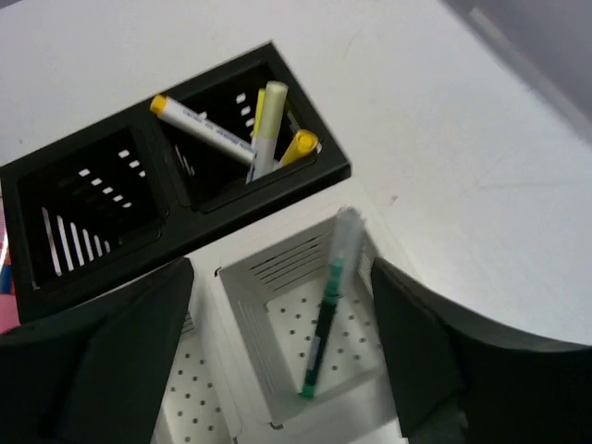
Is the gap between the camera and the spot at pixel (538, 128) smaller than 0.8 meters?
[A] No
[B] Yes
B
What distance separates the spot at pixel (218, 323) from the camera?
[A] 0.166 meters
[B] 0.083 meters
A
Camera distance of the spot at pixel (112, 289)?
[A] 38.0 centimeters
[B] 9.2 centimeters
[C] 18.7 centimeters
C
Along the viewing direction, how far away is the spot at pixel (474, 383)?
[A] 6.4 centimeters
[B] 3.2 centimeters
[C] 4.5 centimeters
A
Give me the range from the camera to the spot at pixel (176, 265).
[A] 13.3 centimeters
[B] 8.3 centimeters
A
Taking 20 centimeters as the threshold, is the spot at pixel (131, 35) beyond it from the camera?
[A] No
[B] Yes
B
